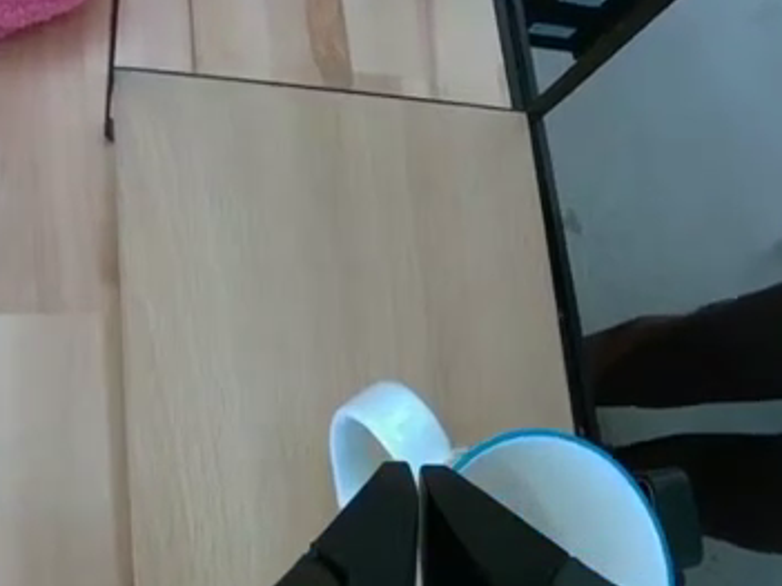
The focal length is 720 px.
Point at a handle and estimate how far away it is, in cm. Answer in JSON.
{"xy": [386, 428], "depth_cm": 19.9}
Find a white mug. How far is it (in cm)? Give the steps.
Position in the image: (540, 471)
Edge pixels: (331, 429), (665, 540)
Size in pixels = √((665 - 331)² + (540 - 429)²) = 352 px
True size ≈ 10.4 cm
Distance = focal length × true size / size in pixels = 720 × 10.4 / 352 = 21.3 cm
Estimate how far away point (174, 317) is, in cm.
28.0
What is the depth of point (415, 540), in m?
0.080
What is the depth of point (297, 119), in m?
0.315
